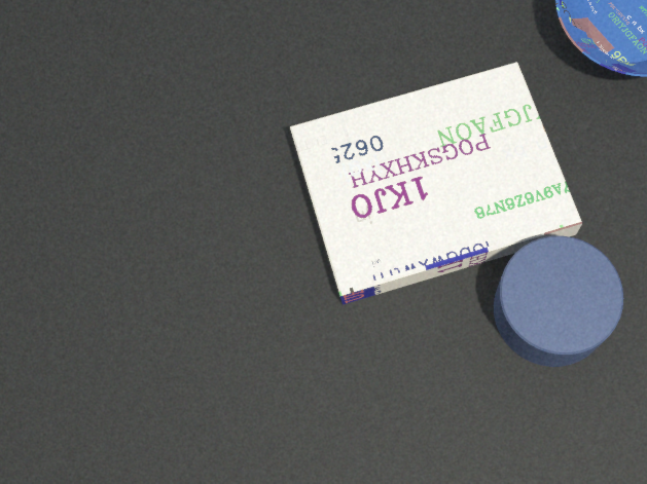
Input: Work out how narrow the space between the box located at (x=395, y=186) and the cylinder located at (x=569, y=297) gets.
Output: approximately 0.5 cm
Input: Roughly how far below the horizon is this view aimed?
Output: approximately 71 deg
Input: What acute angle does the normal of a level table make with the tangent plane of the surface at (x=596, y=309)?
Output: approximately 90 deg
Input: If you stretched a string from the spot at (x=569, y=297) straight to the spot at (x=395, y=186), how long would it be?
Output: approximately 9.9 cm
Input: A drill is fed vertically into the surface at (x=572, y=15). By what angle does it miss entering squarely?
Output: approximately 48 deg
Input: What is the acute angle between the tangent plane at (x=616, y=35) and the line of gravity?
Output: approximately 90 deg
